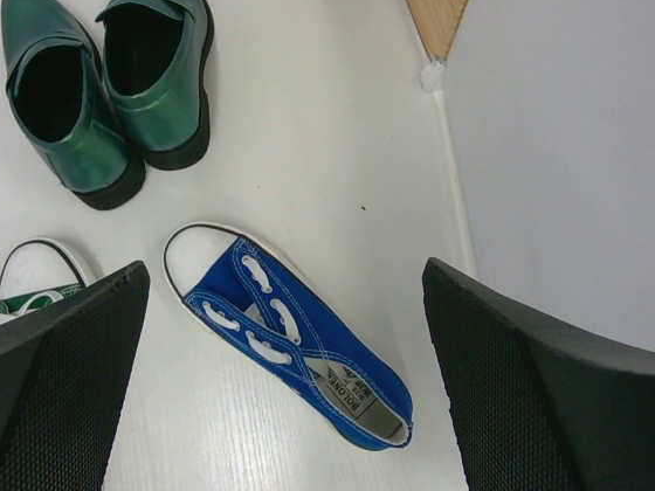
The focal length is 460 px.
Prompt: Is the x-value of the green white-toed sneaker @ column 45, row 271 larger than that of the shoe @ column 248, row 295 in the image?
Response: no

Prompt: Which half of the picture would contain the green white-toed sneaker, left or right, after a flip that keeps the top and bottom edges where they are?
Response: right

